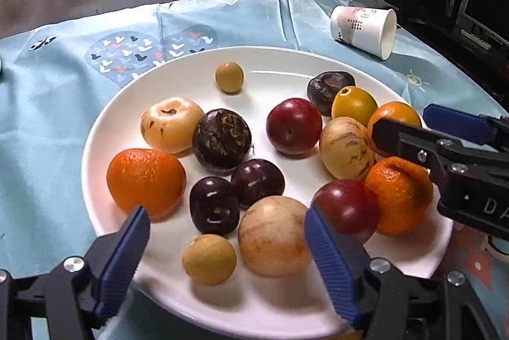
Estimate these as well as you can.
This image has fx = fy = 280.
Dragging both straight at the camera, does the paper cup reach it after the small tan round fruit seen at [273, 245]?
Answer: yes
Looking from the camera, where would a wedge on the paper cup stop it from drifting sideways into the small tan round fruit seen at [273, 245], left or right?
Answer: left
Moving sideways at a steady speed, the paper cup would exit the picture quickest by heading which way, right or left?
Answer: right
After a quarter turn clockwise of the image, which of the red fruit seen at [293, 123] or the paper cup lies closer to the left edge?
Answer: the red fruit
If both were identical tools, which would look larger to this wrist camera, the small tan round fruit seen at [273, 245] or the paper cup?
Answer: the small tan round fruit
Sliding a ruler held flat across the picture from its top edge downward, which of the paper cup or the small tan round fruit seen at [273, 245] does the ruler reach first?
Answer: the paper cup
